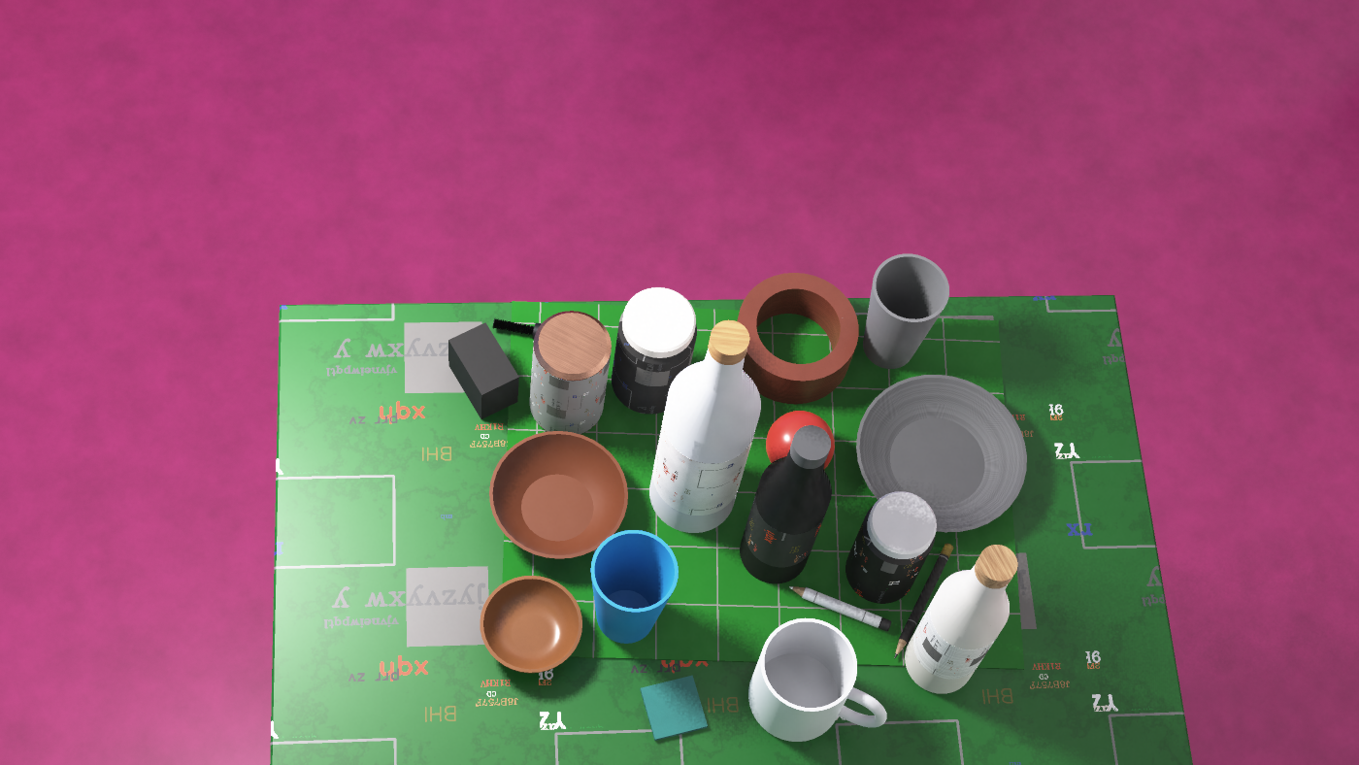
Of the two, the tile at (674,708) and the spot at pixel (110,455), which is closest to the camera?
=> The tile at (674,708)
Q: distance between the cup at (907,298) and the tile at (674,708)?
=> 0.43 m
Which one is more in the foreground, the spot at pixel (1185,222) or the spot at pixel (916,473)?
=> The spot at pixel (916,473)
How far off is the block at (483,371) from whoever took this picture?
=> 1.91 m
Give me the depth of the spot at pixel (1358,119).
=> 3.27 m
Compute the depth of the spot at pixel (996,609) in camera coordinates.
=> 1.72 m
Is the camera more than 1 m away from the spot at pixel (46,341)?
=> Yes
